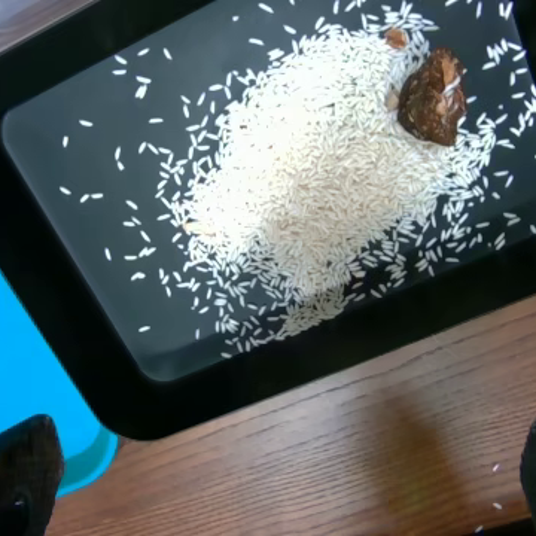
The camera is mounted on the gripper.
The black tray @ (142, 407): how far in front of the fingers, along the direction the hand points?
Approximately 0.14 m
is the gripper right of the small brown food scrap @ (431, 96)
Nope
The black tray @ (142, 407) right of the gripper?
Nope
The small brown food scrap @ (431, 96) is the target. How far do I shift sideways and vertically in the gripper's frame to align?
Right 0.06 m; up 0.05 m
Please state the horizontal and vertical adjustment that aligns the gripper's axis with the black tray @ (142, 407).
Left 0.08 m; down 0.11 m
